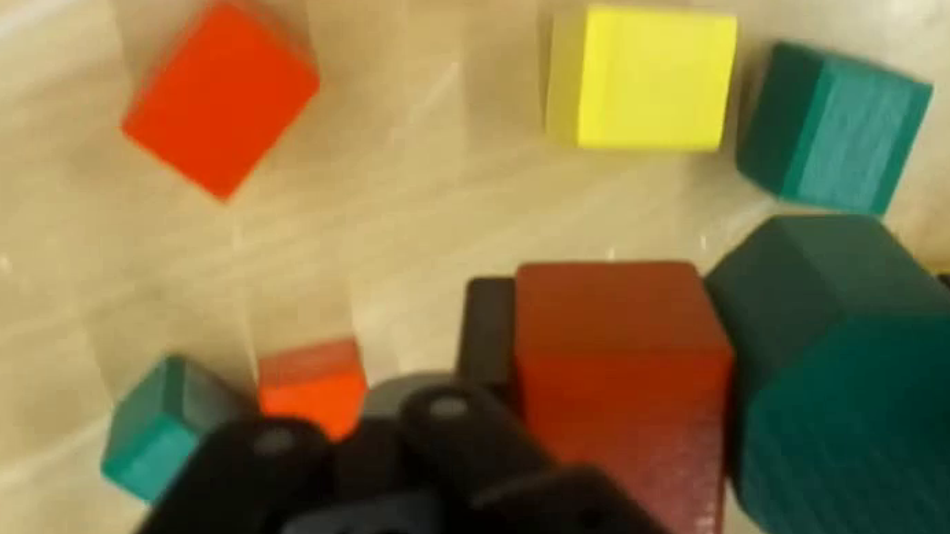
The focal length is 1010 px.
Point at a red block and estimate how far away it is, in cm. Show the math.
Pixel: (223, 100)
Opposite edges: (172, 165), (274, 31)
Size in the image = √((274 - 172)² + (165 - 31)²) = 168 px
Real size ≈ 3.8 cm
Distance from the camera = focal length × real size / size in the image = 1010 × 3.8 / 168 = 22.8 cm
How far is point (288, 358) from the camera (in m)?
0.281
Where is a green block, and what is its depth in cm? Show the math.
Pixel: (832, 128)
Opposite edges: (757, 105), (906, 160)
Size in the image = √((906 - 757)² + (160 - 105)²) = 159 px
Real size ≈ 4.4 cm
Distance from the camera = focal length × real size / size in the image = 1010 × 4.4 / 159 = 27.9 cm
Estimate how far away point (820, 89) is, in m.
0.267
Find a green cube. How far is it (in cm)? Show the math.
Pixel: (180, 402)
Opposite edges: (113, 480), (216, 377)
Size in the image = √((216 - 113)² + (480 - 377)²) = 146 px
Real size ≈ 3.8 cm
Distance from the camera = focal length × real size / size in the image = 1010 × 3.8 / 146 = 26.3 cm
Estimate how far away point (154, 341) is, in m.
0.276
